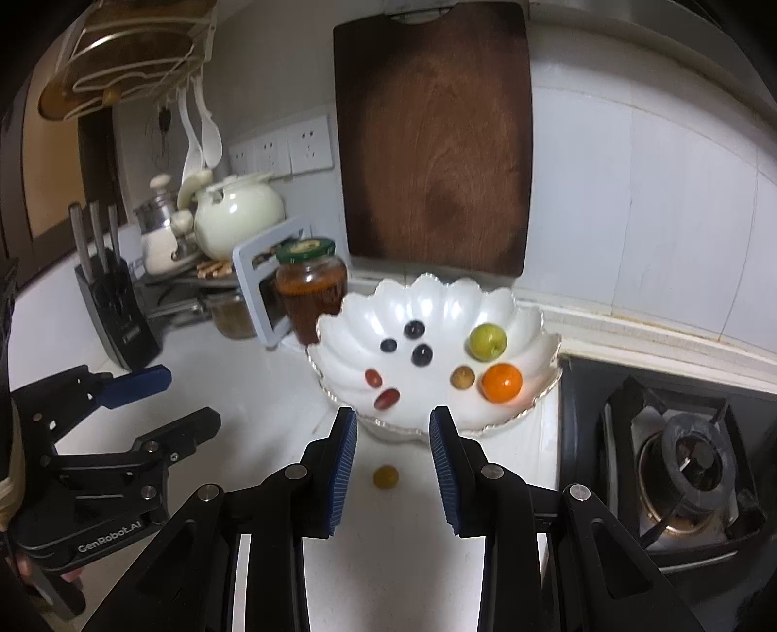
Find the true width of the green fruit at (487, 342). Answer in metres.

0.048

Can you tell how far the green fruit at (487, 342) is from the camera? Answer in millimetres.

349

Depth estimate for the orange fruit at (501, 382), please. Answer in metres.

0.296

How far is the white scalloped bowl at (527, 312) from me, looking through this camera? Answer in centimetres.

36.3

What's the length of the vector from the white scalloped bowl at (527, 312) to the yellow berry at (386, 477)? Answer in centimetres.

26.6

